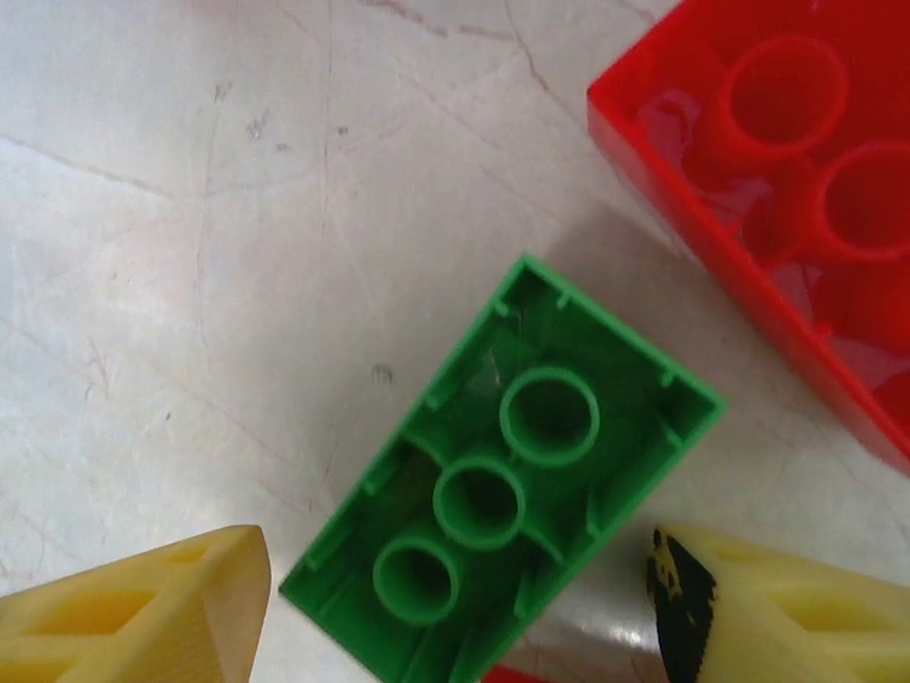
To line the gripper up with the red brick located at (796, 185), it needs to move four centimetres right.
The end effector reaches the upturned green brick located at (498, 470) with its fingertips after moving one centimetre right, two centimetres up and one centimetre back.
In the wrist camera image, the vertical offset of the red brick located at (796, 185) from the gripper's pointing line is six centimetres up.
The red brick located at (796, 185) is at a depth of seven centimetres.
